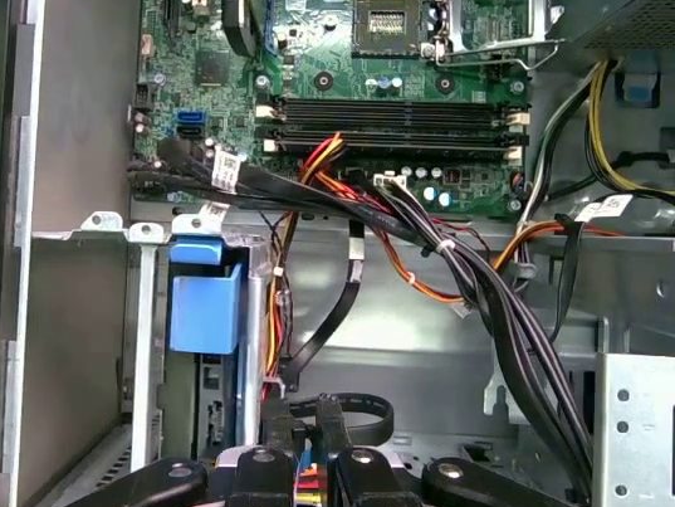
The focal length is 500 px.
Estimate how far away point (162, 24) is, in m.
0.318
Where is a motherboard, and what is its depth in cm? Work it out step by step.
Location: (293, 28)
Edge pixels: (139, 55), (511, 63)
Size in the image = sqrt((511 - 139)^2 + (63 - 55)^2) = 372 px
Actual size ≈ 23.0 cm
Depth = focal length * actual size / size in the image = 500 * 23.0 / 372 = 30.9 cm
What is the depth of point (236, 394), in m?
0.182
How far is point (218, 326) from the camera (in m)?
0.173
